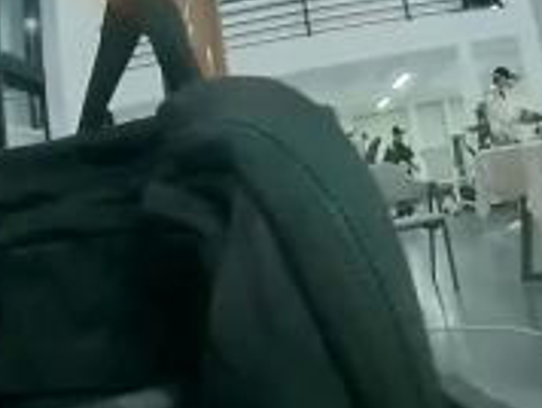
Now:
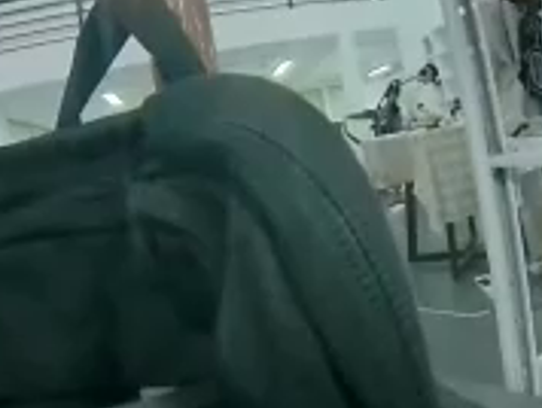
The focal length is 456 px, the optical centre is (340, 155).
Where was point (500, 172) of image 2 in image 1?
out of view
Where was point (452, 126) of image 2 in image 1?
out of view
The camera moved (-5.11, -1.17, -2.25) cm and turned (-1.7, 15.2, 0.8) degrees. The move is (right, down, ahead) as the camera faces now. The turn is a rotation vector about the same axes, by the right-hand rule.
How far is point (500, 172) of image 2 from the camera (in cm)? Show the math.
Same point in image 1: out of view, so can't triangulate
Depth by eye ≈ 62.9 cm
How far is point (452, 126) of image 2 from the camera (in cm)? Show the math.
Same point in image 1: out of view, so can't triangulate
Depth by eye ≈ 195.0 cm
